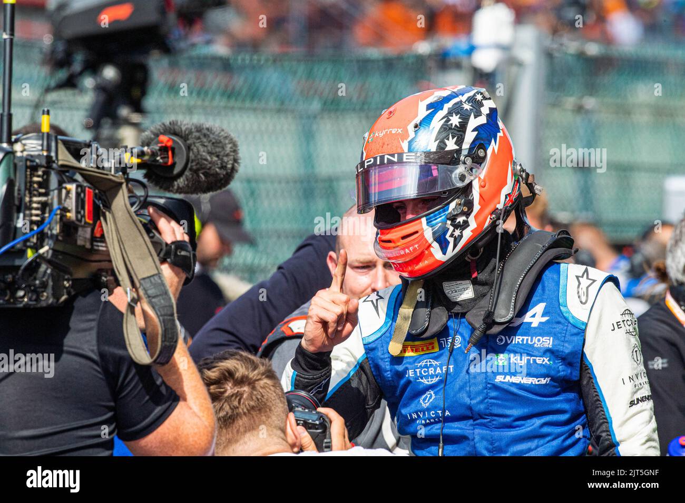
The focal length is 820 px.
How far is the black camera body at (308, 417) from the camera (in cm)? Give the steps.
Edge pixels: (292, 390), (330, 451)
True size ~ 21.7 cm
Size in pixels = sqrt((330 - 292)**2 + (451 - 390)**2) = 72 px
Depth = focal length * true size / size in pixels = 820 * 21.7 / 72 = 247.1 cm
